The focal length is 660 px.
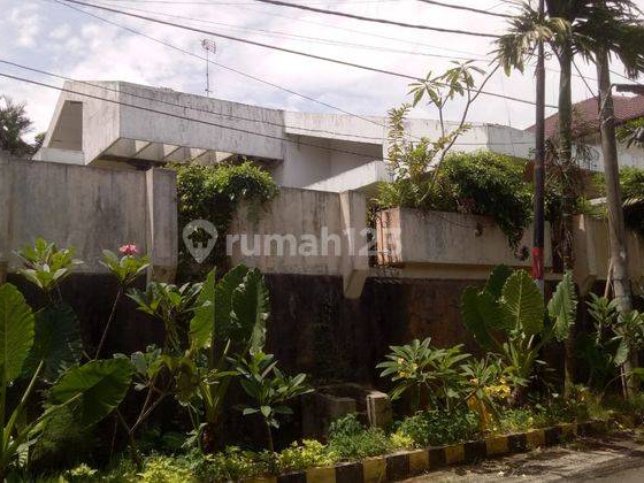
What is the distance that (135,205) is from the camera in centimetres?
788

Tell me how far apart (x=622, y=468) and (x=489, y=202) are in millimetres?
5056

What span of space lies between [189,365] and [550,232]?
8.39 metres

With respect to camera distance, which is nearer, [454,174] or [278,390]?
[278,390]

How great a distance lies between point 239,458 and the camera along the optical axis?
6267 mm

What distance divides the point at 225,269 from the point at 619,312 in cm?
625

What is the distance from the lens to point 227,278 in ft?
22.3

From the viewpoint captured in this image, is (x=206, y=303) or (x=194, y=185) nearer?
(x=206, y=303)

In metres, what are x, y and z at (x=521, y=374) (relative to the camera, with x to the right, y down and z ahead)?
(2.63, 1.76, 8.81)

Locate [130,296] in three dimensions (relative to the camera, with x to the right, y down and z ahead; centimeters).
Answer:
(-186, 53, 630)

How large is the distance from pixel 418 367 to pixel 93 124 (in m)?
13.7

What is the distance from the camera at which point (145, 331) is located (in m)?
7.68

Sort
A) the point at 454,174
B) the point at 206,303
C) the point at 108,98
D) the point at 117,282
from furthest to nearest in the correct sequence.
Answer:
1. the point at 108,98
2. the point at 454,174
3. the point at 117,282
4. the point at 206,303

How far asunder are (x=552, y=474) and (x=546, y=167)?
5660mm

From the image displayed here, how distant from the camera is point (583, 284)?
493 inches

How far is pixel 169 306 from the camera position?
20.9 feet

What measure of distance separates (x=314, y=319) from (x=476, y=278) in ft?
11.5

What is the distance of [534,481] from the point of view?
6.60 metres

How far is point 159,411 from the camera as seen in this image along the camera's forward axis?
735 cm

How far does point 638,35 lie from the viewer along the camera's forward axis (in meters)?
10.4

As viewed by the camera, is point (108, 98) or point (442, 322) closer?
point (442, 322)

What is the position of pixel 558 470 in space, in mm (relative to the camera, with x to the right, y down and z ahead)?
(2483, 2415, 7027)

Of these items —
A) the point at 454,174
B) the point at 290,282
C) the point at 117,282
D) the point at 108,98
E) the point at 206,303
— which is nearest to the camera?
the point at 206,303
